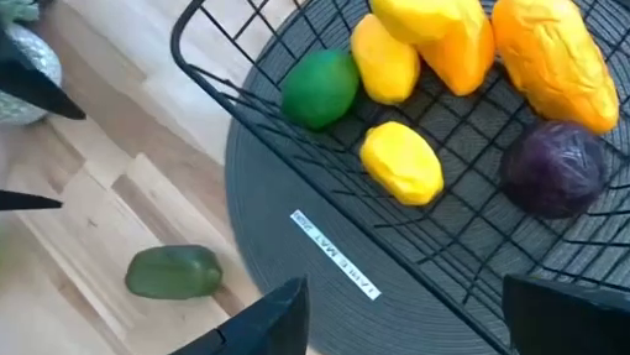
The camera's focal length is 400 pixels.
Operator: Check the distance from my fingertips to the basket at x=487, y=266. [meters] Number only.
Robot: 0.208
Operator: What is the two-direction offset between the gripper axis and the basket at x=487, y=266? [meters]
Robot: right by 0.077 and down by 0.080
